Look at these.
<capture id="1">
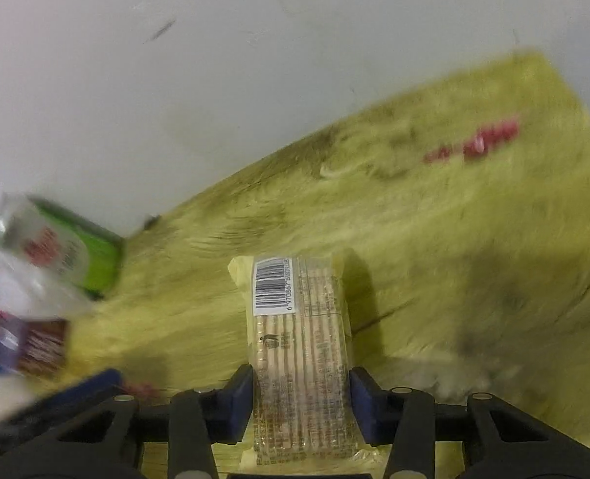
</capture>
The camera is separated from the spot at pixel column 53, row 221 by 347 mm.
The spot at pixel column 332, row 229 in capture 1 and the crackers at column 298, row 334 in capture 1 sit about 111 mm from each other.
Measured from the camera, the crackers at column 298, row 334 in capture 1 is 139 mm away.
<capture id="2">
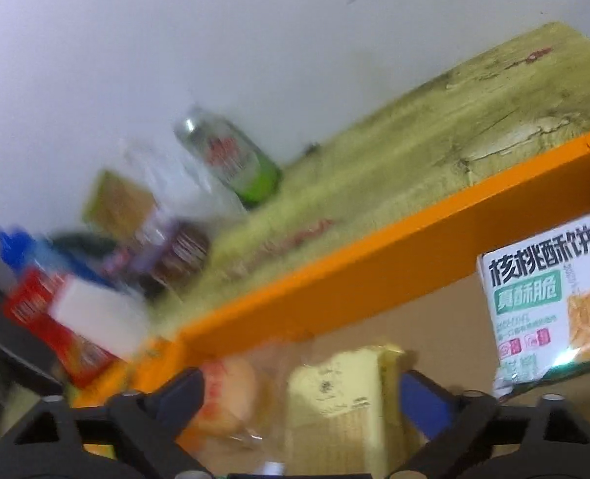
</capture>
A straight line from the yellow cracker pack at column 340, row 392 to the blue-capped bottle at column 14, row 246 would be 683 mm long.
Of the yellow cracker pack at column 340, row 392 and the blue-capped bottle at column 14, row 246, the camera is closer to the yellow cracker pack.
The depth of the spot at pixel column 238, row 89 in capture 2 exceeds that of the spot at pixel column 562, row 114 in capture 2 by 240 mm.
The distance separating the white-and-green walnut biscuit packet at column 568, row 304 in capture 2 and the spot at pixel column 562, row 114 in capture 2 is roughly 205 mm.
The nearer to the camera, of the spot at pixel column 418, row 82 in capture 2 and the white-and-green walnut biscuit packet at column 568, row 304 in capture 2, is the white-and-green walnut biscuit packet at column 568, row 304 in capture 2.
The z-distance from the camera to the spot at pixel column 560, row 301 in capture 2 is 130 mm.
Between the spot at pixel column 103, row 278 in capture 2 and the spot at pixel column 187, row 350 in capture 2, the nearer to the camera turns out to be the spot at pixel column 187, row 350 in capture 2.
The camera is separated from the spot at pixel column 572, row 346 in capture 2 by 115 mm.
